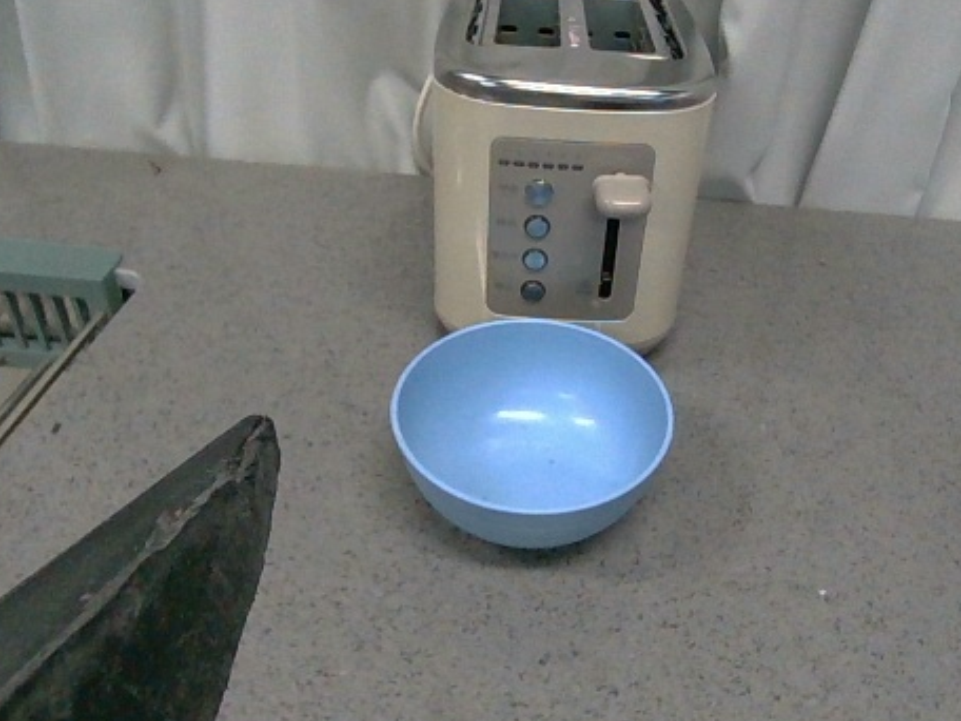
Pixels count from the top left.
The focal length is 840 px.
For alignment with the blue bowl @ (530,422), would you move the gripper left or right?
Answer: Left.
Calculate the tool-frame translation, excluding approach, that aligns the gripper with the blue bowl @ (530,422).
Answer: Left 0.6 in, down 9.0 in.
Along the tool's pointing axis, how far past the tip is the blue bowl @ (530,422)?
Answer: 11.3 in.
